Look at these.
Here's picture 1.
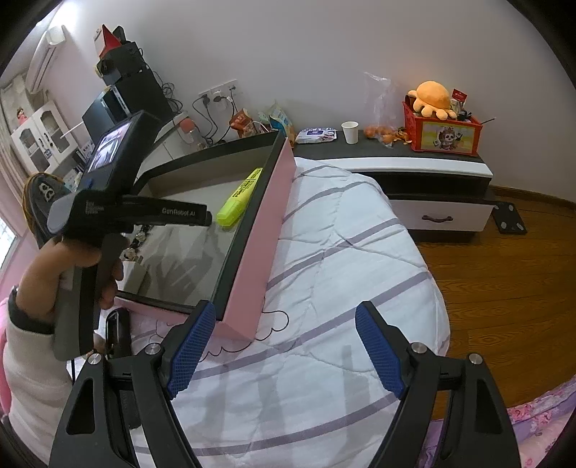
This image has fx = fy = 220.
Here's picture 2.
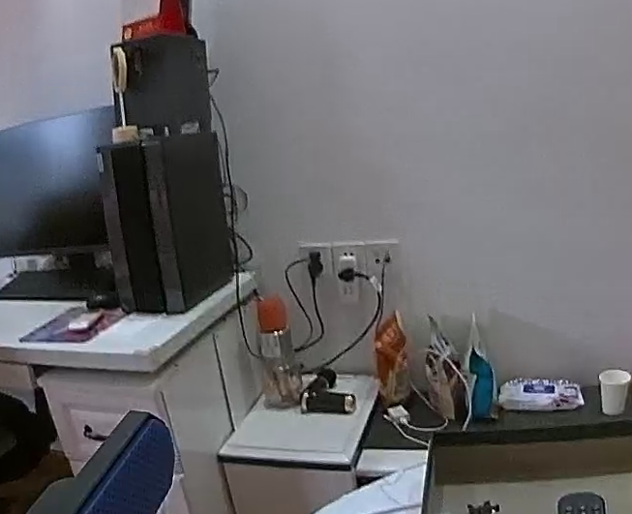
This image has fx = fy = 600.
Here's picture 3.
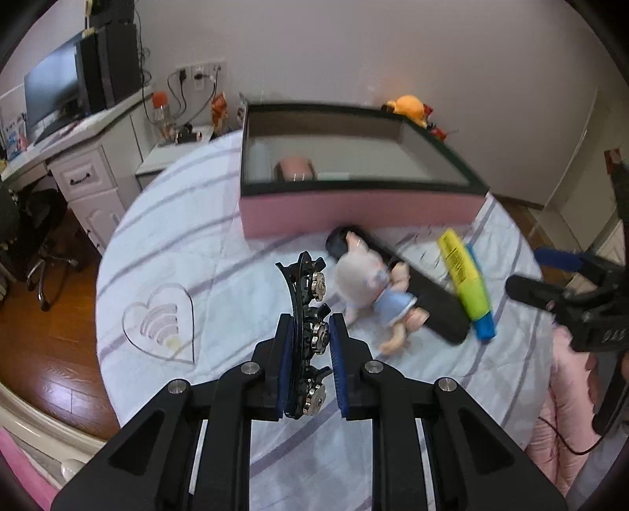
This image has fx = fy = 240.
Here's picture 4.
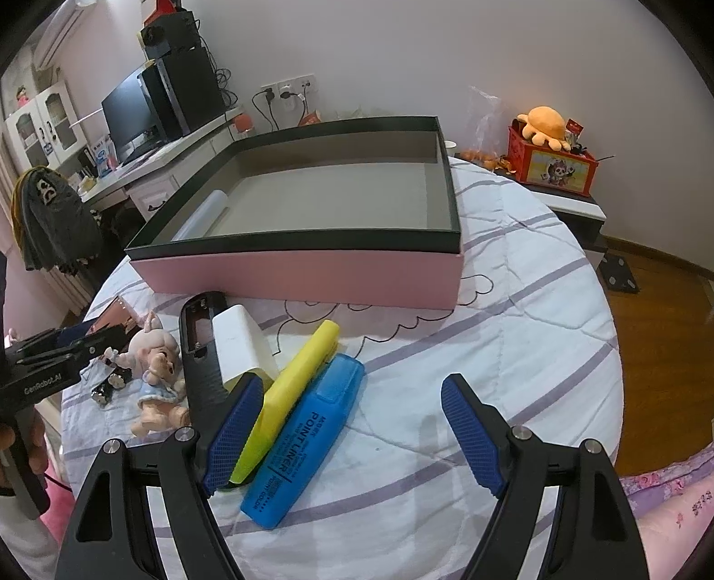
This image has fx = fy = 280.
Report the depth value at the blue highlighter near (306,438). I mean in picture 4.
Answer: Around 11.9 cm
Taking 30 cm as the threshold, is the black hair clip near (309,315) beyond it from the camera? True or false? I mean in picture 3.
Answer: False
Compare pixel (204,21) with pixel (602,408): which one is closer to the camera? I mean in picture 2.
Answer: Pixel (602,408)
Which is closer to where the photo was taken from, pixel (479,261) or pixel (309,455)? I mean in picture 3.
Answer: Pixel (309,455)
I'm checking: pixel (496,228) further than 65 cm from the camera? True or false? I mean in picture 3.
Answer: False
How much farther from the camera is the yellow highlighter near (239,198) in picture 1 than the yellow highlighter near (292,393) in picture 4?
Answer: 12.1 cm
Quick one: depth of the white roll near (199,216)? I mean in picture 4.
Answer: Around 27.0 cm
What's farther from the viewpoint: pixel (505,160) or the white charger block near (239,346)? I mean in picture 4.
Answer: Pixel (505,160)
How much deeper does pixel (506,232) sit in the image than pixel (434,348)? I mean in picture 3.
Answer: Around 10.5 cm
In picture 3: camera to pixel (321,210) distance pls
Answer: Around 20.7 cm
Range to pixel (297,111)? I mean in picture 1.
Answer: Around 93.5 cm
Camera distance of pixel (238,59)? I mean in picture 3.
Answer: Around 77.7 cm
